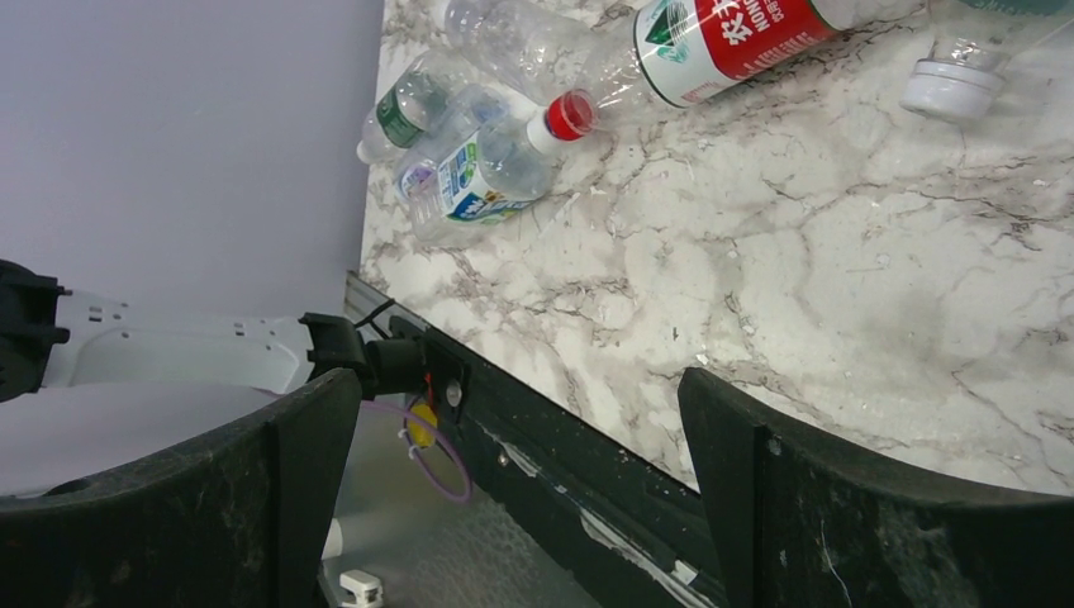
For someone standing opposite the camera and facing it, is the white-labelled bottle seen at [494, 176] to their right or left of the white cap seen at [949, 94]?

Right

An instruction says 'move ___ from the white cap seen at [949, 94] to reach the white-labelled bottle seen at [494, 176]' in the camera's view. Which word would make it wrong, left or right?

Right

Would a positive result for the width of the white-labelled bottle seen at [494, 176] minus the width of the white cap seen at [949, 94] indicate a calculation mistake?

No

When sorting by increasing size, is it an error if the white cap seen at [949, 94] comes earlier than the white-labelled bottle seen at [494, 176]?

No

